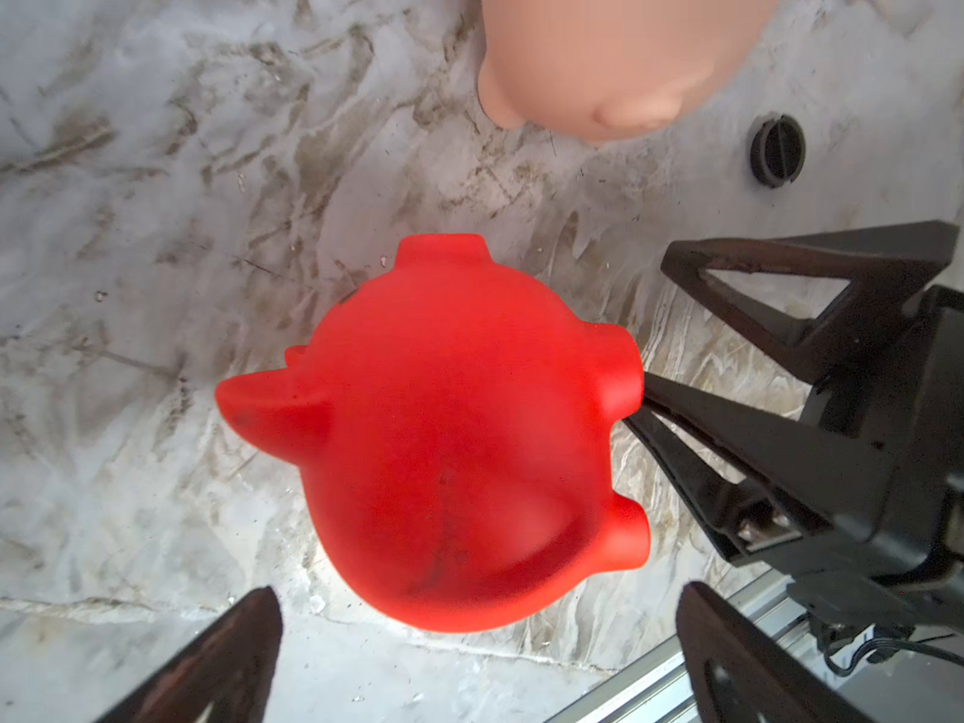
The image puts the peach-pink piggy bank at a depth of 12 cm.
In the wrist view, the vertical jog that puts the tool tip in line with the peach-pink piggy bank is 11 cm up.
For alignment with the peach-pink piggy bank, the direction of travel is right.
